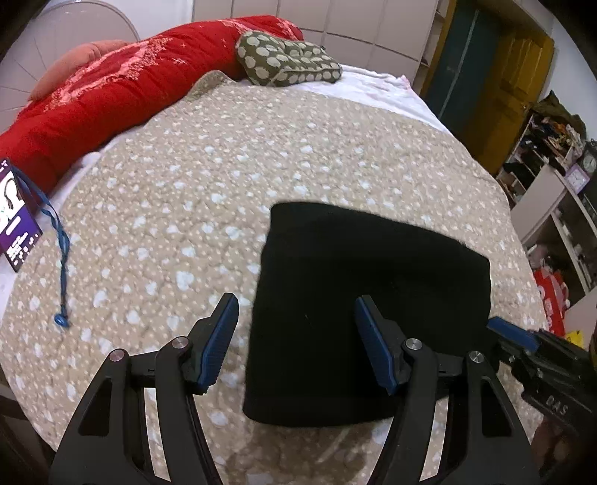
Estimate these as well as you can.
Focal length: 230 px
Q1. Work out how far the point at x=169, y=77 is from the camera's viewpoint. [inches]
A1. Depth: 13.5 in.

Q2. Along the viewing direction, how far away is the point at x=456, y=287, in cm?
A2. The camera is 15.0 cm from the point at x=456, y=287.

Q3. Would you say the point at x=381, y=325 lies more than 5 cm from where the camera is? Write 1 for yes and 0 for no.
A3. 1

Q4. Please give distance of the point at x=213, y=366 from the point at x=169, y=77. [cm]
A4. roughly 54.5 cm

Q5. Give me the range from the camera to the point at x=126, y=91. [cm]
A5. The point at x=126, y=91 sits about 27.1 cm away.

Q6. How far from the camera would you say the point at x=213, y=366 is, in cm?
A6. It's 7.3 cm away.

